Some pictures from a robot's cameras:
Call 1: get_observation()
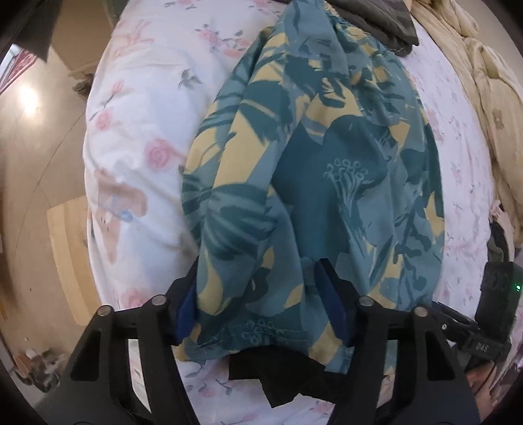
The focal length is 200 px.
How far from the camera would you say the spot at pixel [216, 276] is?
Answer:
8.6 centimetres
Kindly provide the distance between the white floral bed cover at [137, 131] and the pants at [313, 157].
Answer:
11.3 centimetres
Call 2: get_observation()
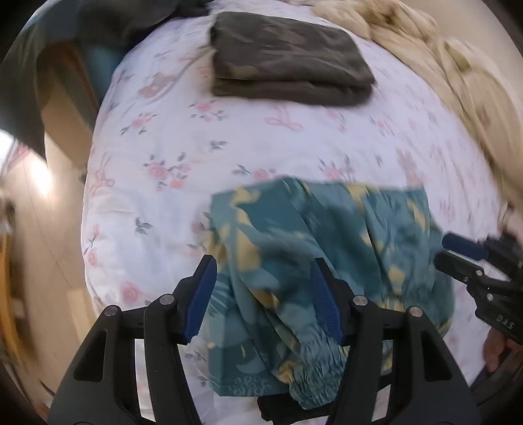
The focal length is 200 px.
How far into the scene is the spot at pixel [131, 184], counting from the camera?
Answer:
17.8 centimetres
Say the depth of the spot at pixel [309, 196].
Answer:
16.0 centimetres
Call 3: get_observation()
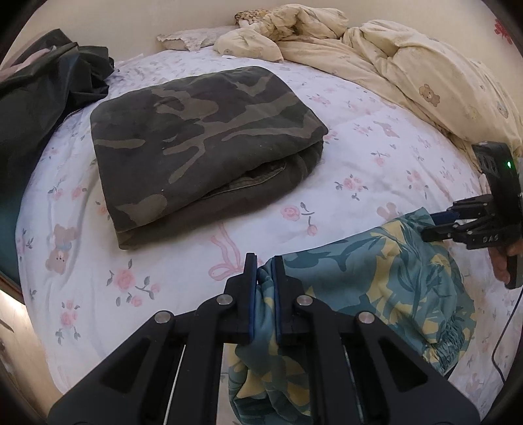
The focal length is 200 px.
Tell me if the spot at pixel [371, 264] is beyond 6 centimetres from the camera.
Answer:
yep
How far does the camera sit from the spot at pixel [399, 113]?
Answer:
44.1 centimetres
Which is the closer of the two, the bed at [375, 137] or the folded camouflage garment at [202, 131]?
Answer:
the folded camouflage garment
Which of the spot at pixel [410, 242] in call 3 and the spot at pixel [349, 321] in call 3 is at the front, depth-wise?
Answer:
the spot at pixel [349, 321] in call 3
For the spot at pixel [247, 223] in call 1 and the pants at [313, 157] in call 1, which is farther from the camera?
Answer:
the pants at [313, 157] in call 1
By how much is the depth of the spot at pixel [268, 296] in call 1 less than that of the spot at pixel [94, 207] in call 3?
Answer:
7.8 centimetres
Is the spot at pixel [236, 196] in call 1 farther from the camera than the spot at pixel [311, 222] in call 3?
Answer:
nope
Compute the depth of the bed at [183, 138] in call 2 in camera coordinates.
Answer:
21.5 centimetres
